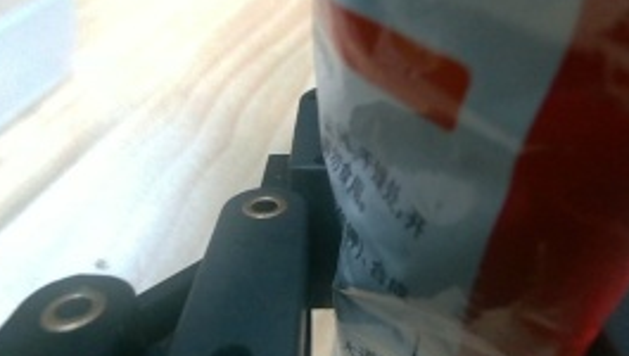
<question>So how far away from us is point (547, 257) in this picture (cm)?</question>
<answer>Estimated at 5.2 cm.</answer>
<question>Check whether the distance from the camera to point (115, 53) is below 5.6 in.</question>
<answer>No</answer>
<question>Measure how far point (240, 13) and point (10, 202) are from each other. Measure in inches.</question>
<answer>Around 6.2 in, point to point.</answer>
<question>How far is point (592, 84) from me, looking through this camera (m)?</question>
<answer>It's roughly 0.041 m from the lens.</answer>
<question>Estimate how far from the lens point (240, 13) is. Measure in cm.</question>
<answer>Roughly 29.2 cm.</answer>
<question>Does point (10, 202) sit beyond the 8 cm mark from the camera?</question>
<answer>Yes</answer>
